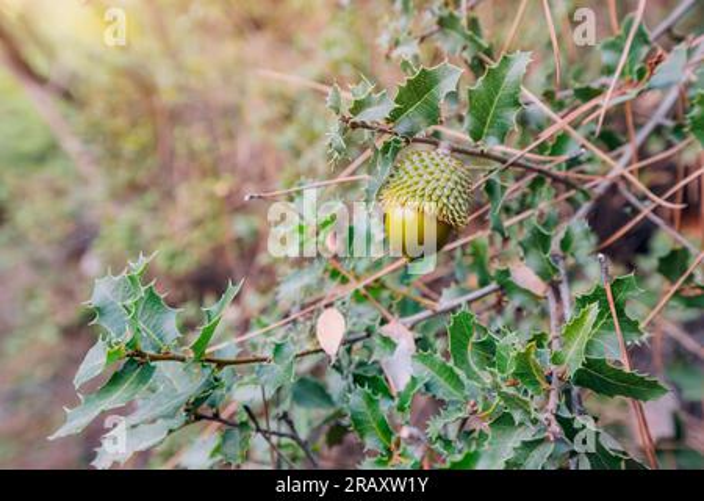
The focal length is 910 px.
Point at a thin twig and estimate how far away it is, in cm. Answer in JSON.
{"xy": [463, 149], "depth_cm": 21.6}
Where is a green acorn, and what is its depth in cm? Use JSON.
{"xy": [424, 201], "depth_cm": 20.5}
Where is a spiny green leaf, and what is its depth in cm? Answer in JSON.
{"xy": [107, 396], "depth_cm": 20.3}
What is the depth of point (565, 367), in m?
0.200
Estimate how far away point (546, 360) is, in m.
0.201
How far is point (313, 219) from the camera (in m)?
0.255
